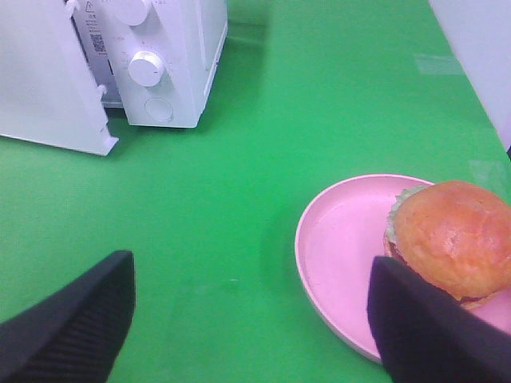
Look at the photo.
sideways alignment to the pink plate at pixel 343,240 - right: 9.6 centimeters
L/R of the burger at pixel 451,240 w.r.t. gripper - right
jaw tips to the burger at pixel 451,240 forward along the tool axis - 17.0 centimeters
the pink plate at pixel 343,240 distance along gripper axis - 25.8 centimeters
